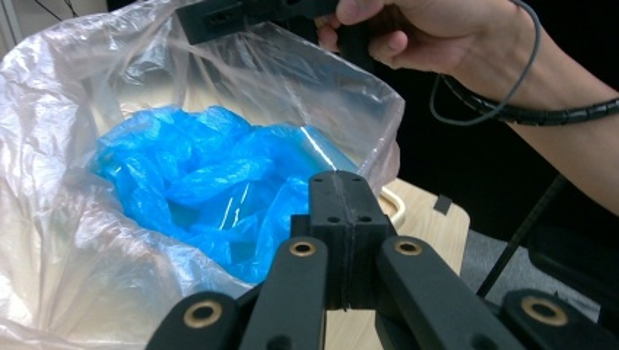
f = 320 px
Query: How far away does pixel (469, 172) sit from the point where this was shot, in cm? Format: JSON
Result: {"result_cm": 106}
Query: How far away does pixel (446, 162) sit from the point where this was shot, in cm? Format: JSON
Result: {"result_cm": 108}
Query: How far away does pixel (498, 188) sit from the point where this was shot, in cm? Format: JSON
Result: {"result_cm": 105}
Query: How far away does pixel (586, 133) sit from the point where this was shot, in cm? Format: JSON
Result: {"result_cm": 23}
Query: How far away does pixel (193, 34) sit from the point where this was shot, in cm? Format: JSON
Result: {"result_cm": 20}
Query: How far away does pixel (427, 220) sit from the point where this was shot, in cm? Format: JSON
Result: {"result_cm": 45}
